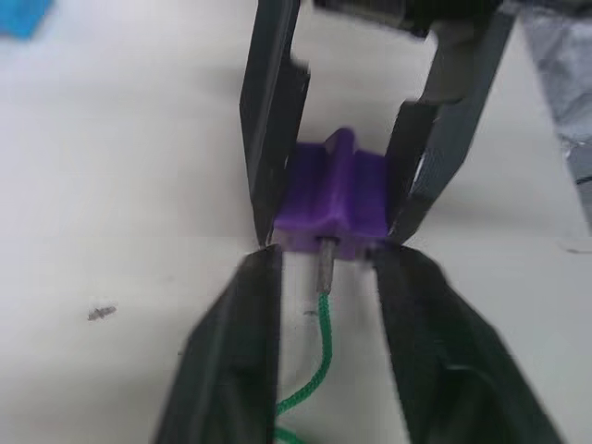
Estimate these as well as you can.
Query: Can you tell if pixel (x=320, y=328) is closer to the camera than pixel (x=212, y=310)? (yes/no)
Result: No.
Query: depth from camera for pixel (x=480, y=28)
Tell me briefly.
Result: Looks like 3.4 inches.
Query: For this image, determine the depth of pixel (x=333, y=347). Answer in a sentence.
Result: I'd say 3.9 inches.
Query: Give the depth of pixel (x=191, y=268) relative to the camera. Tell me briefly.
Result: Roughly 4.2 inches.
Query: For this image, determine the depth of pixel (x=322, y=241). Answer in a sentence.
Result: The depth is 4.1 inches.
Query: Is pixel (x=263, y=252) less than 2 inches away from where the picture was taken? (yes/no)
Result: No.
